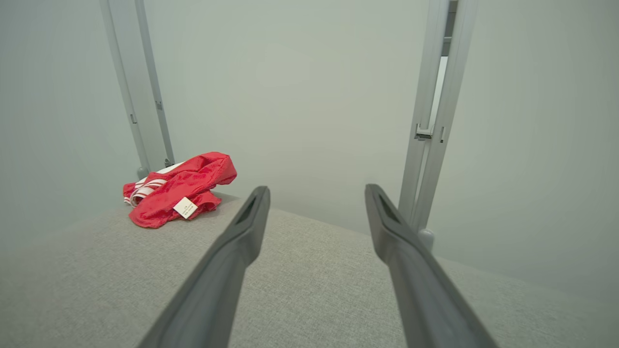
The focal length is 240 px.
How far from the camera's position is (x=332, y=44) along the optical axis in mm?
571

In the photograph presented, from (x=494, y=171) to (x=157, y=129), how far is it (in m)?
1.16

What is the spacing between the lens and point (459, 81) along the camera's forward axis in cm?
47.1

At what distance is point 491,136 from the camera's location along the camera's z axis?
0.47m

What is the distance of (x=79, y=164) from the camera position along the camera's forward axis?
2.595 feet

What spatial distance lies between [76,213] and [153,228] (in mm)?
708

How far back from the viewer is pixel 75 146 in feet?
2.54

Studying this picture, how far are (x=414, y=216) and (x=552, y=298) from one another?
0.34m

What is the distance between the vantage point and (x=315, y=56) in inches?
23.69

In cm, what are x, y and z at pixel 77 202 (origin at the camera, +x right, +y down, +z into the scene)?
(-80.8, 10.3, 80.3)

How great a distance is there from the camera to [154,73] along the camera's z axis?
0.94 metres

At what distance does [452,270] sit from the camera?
1.026 ft

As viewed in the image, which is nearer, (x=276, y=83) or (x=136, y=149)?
(x=276, y=83)

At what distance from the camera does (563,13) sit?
14.36 inches

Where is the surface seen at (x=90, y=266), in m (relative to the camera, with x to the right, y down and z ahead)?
(-0.285, 0.122, 0.299)

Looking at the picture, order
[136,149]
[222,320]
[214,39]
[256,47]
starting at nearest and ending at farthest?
1. [222,320]
2. [256,47]
3. [214,39]
4. [136,149]

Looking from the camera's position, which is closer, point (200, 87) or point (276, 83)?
point (276, 83)

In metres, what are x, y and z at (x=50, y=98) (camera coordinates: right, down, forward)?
(-0.803, -0.228, 0.700)

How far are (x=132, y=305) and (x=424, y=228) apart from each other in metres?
0.59

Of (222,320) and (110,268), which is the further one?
(110,268)

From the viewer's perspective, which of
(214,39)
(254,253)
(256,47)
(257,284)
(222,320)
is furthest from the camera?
(214,39)

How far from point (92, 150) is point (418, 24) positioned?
1063 millimetres

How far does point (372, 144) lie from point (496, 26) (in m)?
0.32
